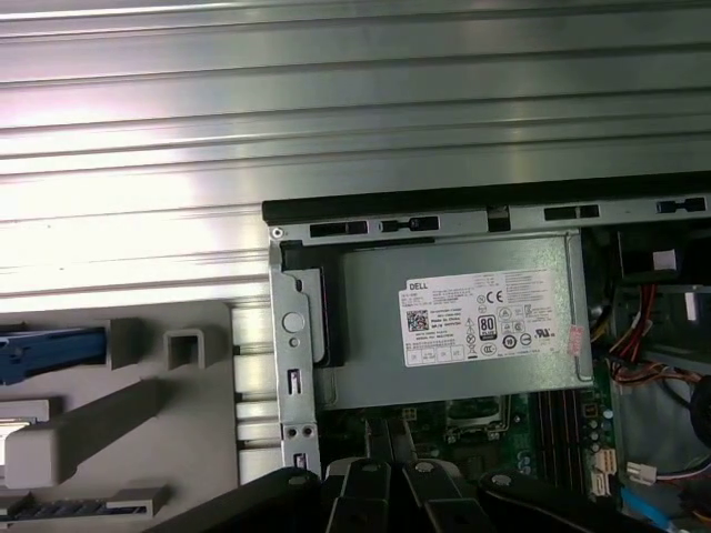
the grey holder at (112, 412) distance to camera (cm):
29
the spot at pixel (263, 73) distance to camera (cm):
38
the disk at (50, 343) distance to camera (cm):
27
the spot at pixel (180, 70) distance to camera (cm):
38
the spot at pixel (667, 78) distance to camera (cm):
39
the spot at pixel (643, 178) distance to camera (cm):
21
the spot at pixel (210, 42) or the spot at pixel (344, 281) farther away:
spot at pixel (210, 42)
